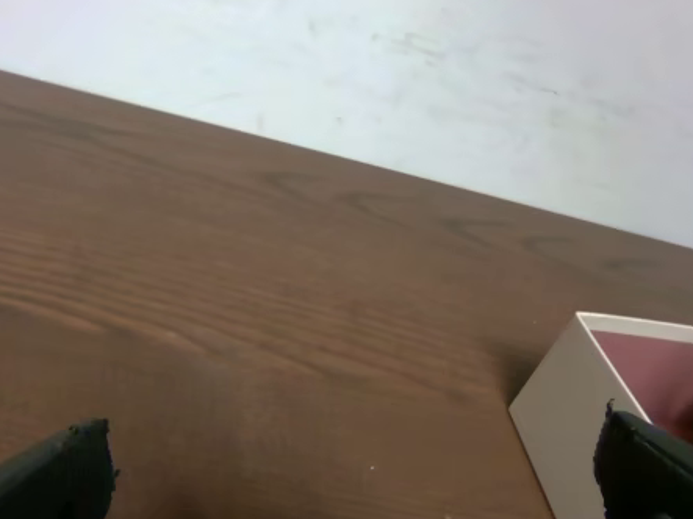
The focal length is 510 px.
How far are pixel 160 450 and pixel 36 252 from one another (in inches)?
7.14

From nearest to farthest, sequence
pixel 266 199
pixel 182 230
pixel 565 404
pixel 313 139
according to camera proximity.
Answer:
1. pixel 565 404
2. pixel 182 230
3. pixel 266 199
4. pixel 313 139

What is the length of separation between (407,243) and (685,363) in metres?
0.243

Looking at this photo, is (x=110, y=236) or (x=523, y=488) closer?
(x=523, y=488)

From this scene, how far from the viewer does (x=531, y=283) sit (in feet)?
1.613

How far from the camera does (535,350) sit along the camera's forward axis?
40.6cm

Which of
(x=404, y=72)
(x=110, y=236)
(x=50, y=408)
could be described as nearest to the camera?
(x=50, y=408)

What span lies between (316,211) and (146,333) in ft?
0.724

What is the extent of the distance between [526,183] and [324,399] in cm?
43.4

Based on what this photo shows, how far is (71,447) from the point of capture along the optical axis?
0.279 ft

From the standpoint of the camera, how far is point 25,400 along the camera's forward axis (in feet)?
0.848

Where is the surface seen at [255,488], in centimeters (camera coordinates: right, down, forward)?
(-4.6, 11.5, 25.4)

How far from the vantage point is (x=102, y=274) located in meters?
0.348

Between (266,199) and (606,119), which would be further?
(606,119)

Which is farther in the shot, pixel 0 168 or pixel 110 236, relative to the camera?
pixel 0 168

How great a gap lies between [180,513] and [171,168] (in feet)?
1.113

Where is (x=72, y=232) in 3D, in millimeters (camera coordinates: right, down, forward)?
(-203, -20, 374)

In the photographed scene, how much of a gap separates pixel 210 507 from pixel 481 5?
509 millimetres

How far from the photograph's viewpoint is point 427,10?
1.702ft

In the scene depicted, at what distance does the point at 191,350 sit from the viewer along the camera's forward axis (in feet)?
1.033

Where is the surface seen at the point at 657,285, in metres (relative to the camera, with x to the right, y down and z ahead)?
(0.346, 0.029, 0.562)

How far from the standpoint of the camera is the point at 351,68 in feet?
1.811

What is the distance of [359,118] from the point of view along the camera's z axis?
0.584m
